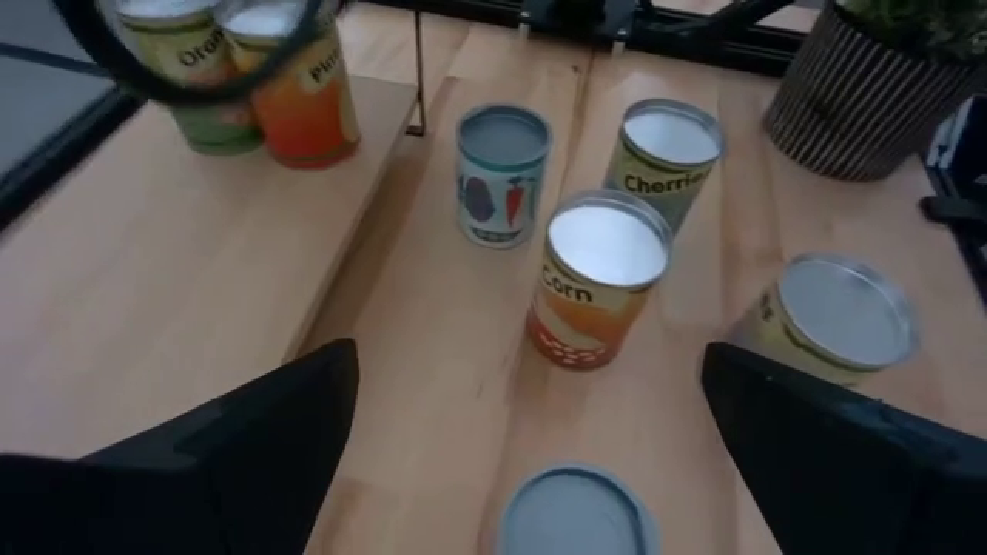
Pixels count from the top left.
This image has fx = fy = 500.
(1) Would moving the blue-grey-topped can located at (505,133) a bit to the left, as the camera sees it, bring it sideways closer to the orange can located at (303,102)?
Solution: yes
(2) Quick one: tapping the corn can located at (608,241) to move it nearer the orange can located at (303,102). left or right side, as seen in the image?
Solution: right
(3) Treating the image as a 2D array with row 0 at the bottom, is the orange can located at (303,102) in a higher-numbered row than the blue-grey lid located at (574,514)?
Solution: yes
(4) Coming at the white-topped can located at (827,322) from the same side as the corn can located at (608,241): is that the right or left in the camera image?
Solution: left
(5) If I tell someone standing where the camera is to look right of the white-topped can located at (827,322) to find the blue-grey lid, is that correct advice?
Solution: no
